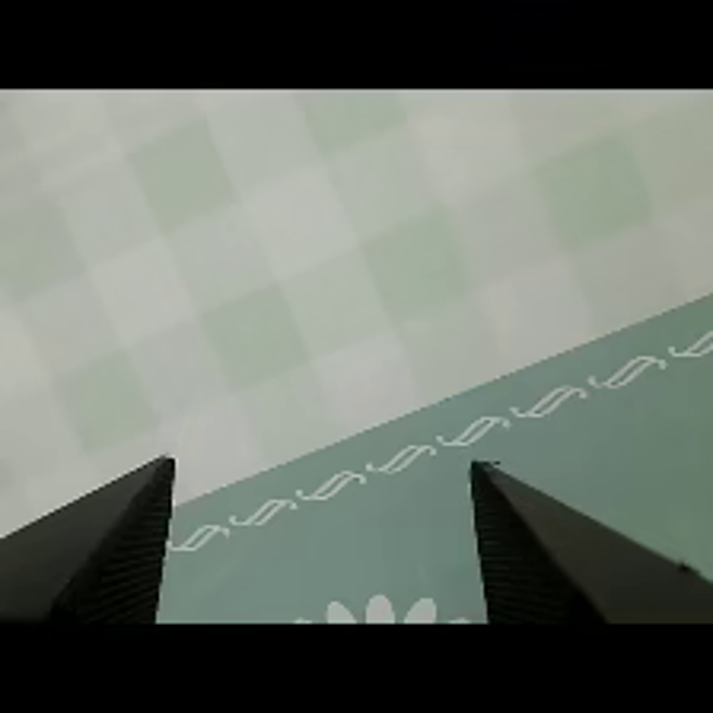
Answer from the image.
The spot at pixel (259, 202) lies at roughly 331 millimeters from the camera.
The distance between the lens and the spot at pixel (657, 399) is 329 millimeters.
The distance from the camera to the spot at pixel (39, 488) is 367 millimeters.
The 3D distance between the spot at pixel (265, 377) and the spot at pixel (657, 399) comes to 171 millimeters.
